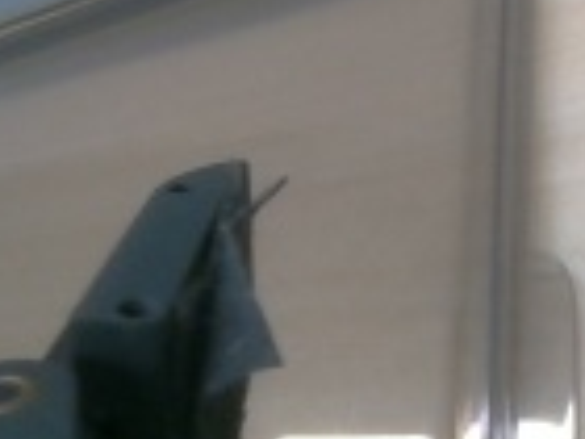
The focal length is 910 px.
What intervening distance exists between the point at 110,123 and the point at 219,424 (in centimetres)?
16.1

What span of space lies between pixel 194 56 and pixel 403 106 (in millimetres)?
71

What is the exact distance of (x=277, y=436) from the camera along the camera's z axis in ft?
0.533

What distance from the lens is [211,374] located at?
8.4 centimetres

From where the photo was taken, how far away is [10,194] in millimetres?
249

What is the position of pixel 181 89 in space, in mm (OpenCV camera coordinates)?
(-27, -33, 228)

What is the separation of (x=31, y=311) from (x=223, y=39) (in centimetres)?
8.0

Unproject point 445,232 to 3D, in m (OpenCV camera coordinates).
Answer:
(0.028, 0.002, 0.163)

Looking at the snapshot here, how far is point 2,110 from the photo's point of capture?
272 millimetres

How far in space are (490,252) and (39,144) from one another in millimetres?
144

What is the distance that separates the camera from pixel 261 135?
0.668 ft

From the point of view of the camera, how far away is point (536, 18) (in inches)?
6.85

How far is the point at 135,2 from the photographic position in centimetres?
26.0

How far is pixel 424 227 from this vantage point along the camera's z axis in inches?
6.54

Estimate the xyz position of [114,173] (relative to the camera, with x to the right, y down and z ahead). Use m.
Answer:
(-0.043, -0.012, 0.227)

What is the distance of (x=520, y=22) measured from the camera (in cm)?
17.5

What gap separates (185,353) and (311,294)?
0.095 m
